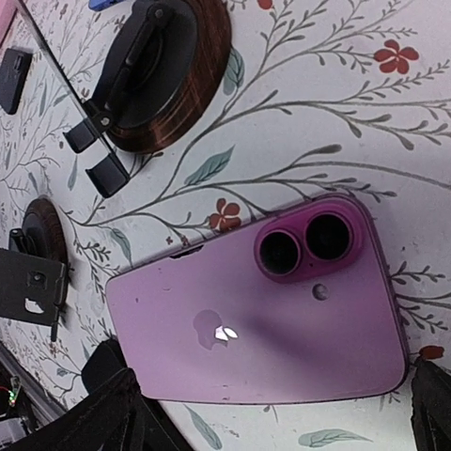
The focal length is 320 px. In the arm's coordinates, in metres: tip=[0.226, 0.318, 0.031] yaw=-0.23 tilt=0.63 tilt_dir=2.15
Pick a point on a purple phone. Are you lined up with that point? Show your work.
Purple phone: pixel (274, 314)
Going straight down, the gripper lands at: (299, 366)
Error right in the image ~ -0.009 m
Error up in the image ~ 0.020 m
Image right, in the arm's axes = (cos(yaw), sin(yaw)) = (cos(-0.23), sin(-0.23)) = (0.974, -0.228)
Image up, in the arm's axes = (-sin(yaw), cos(yaw)) = (0.228, 0.974)
Move = error right * image right + error up * image up = -0.009 * (0.974, -0.228) + 0.020 * (0.228, 0.974) = (-0.004, 0.022) m
Target = tip + move = (0.226, 0.318) + (-0.004, 0.022) = (0.222, 0.340) m
Distance to move = sqrt((-0.004)**2 + 0.022**2) = 0.022 m
Lined up (within 0.02 m)? 0.022 >= 0.02, so no
